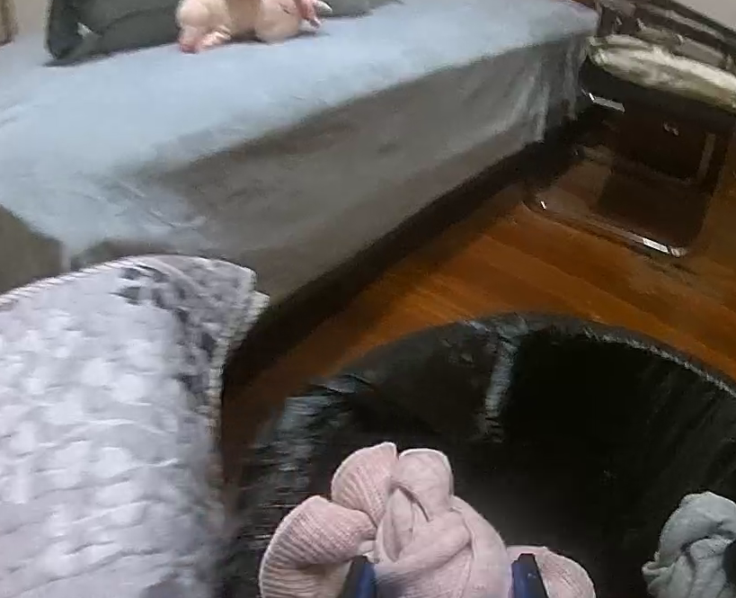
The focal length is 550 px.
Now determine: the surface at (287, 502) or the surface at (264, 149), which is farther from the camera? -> The surface at (264, 149) is further away.
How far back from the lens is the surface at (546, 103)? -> Somewhere near 55.6 inches.
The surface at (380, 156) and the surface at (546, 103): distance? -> About 28.0 inches.
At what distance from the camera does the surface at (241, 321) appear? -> Roughly 17.6 inches from the viewpoint.
